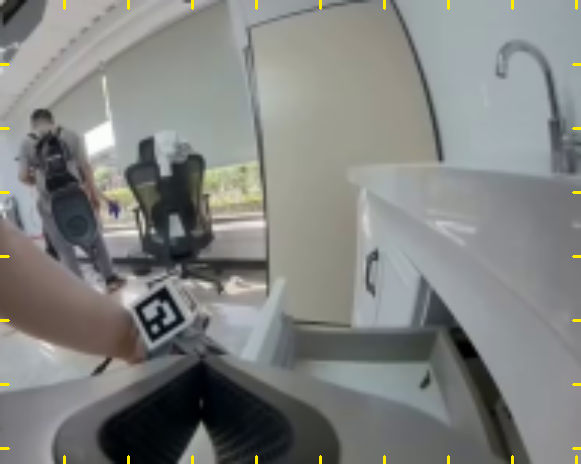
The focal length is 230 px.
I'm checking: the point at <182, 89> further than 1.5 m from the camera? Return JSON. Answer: {"estimate": true}
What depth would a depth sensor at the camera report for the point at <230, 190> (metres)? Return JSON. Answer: {"estimate_m": 2.28}
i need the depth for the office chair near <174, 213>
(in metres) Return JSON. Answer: {"estimate_m": 1.41}
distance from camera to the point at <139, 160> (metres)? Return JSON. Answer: {"estimate_m": 1.27}
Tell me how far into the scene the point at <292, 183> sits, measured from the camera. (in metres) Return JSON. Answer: {"estimate_m": 1.28}
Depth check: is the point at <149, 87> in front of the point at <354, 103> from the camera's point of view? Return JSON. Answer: {"estimate": false}
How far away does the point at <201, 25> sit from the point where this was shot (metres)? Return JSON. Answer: {"estimate_m": 1.76}
